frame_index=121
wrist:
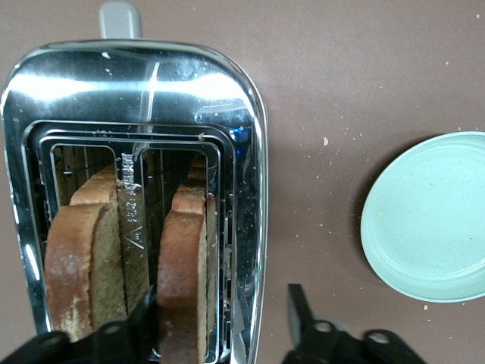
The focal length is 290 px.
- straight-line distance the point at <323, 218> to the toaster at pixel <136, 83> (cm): 26.9
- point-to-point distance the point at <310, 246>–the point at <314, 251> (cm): 1.0
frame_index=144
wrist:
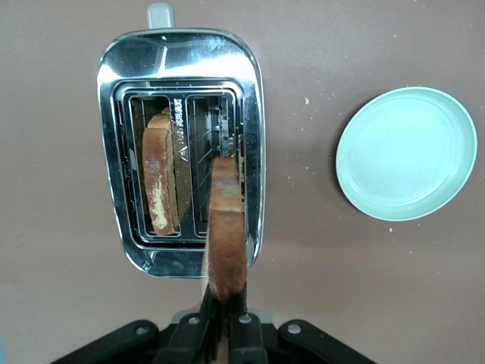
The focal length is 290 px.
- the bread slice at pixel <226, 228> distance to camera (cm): 14.2
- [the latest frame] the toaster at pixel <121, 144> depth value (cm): 27.6
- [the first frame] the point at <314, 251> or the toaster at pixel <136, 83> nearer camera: toaster at pixel <136, 83>
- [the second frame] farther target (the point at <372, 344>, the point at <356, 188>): point at <372, 344>
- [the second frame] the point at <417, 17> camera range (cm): 39.2
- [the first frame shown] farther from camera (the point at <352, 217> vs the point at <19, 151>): point at <352, 217>
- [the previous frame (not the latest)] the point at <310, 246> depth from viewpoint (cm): 36.3
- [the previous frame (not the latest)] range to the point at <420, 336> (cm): 38.6
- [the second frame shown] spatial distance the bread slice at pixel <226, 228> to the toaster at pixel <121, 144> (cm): 18.2
